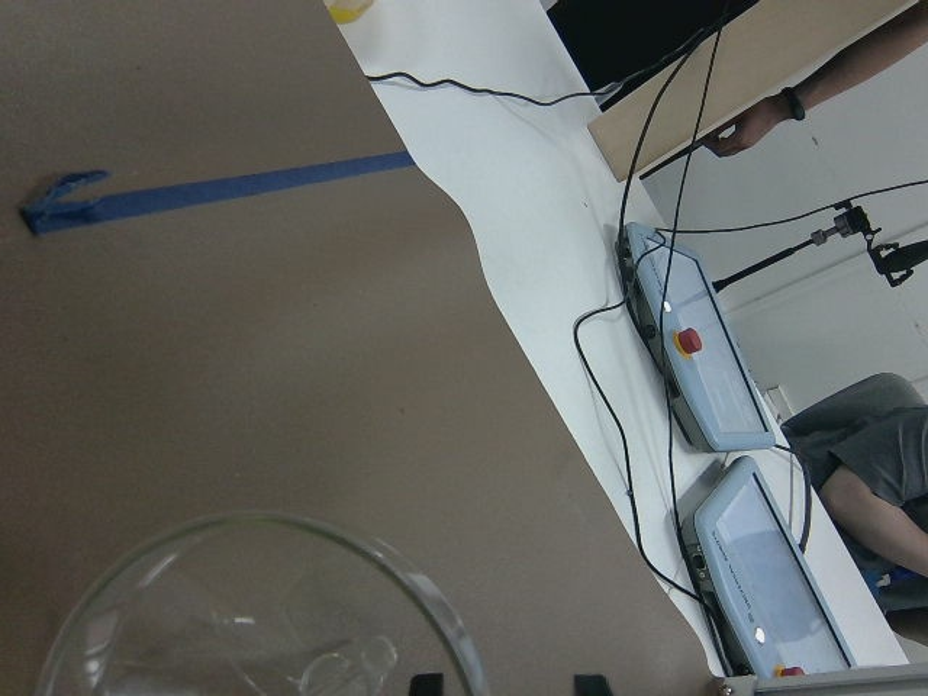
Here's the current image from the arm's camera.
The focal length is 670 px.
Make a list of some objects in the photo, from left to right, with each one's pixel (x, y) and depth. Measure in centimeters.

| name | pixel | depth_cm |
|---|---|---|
| blue tape strip | [47, 215] | 22.4 |
| clear glass bowl | [237, 603] | 22.0 |

